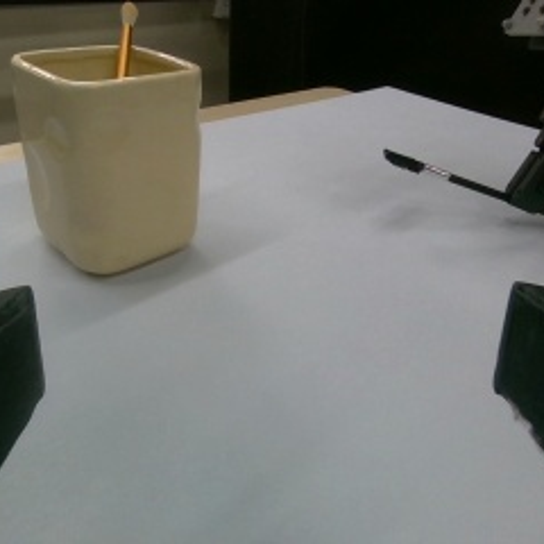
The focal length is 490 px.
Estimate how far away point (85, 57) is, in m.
0.289
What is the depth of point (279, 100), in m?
0.681
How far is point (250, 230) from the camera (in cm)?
34.4
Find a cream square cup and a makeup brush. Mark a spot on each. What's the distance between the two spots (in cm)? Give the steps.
Cream square cup: at (107, 128), depth ≈ 23.3 cm
Makeup brush: at (128, 23), depth ≈ 29.4 cm
Gap across the image ≈ 8.1 cm
Depth gap = 29.4 − 23.3 = 6.1 cm
Total distance = √(gap across the image² + depth gap²) = √(8.1² + 6.1²) = 10.1 cm
